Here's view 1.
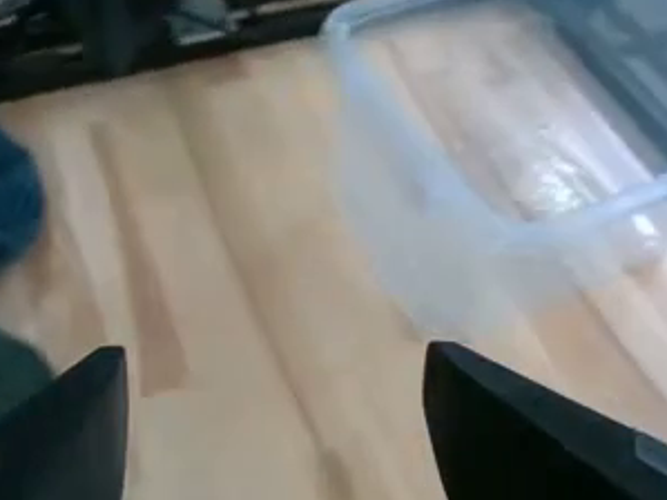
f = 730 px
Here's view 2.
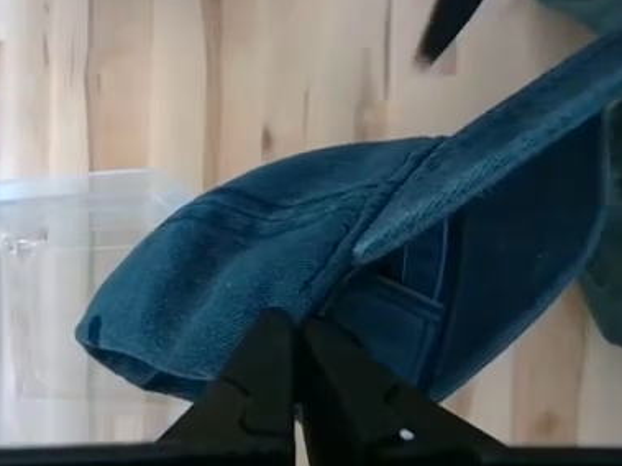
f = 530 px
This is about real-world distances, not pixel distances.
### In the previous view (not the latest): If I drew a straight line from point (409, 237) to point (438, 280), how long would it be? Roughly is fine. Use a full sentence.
Point (438, 280) lies at a distance from point (409, 237) of about 3 cm.

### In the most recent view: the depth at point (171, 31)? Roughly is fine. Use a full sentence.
The distance between the lens and point (171, 31) is 41 cm.

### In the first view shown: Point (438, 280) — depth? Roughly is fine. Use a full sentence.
From the lens, point (438, 280) is about 45 cm away.

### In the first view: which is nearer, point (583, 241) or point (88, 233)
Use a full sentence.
Comparing point (583, 241) and point (88, 233), the smaller distance from the camera belongs to point (583, 241).

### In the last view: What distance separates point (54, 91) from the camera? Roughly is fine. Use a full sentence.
The depth at point (54, 91) is 42 cm.

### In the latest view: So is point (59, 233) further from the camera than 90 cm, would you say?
no

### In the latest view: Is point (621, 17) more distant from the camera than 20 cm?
yes

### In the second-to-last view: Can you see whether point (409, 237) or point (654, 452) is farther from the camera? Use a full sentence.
Seen from the camera, of point (409, 237) and point (654, 452) the further one is point (409, 237).

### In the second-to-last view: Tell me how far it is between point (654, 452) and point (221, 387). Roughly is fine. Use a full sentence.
The real-world distance between point (654, 452) and point (221, 387) is approximately 38 cm.

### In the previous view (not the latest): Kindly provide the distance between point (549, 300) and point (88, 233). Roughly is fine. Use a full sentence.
The Euclidean distance from point (549, 300) to point (88, 233) measures 32 cm.

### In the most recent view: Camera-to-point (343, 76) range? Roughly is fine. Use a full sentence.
The z-distance from the camera to point (343, 76) is 40 cm.

